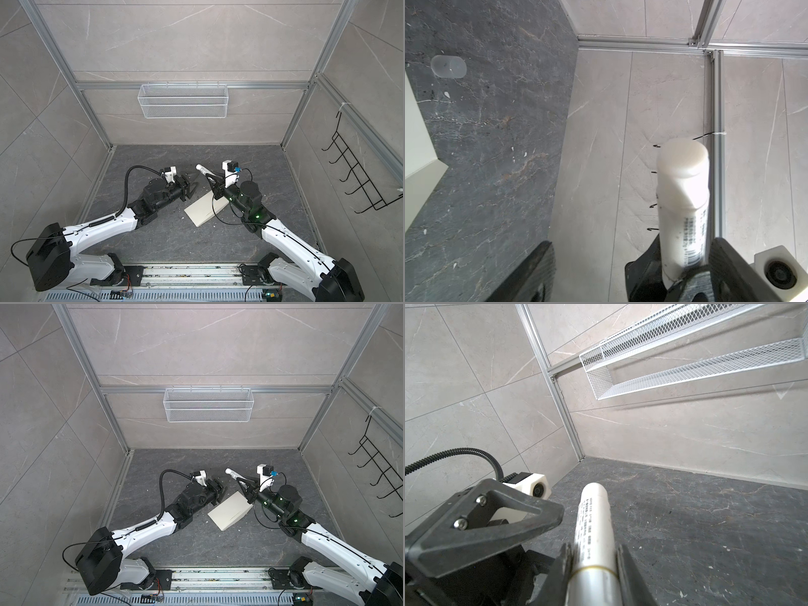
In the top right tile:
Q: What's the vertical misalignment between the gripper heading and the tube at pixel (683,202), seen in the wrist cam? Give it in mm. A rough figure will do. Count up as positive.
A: 20
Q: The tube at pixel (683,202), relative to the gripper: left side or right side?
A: right
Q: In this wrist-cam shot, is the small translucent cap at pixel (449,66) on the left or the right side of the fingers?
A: left
